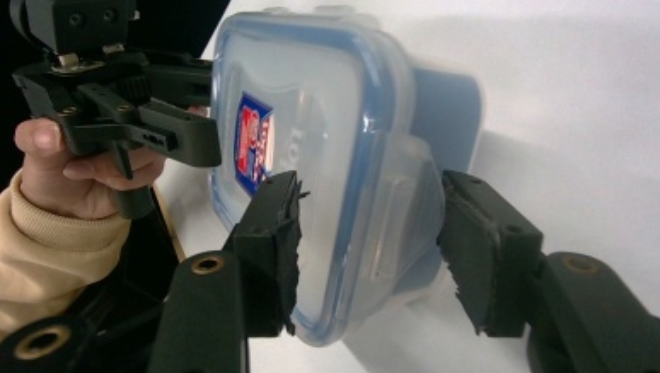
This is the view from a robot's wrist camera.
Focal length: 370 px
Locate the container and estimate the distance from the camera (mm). (319, 120), 98 millimeters
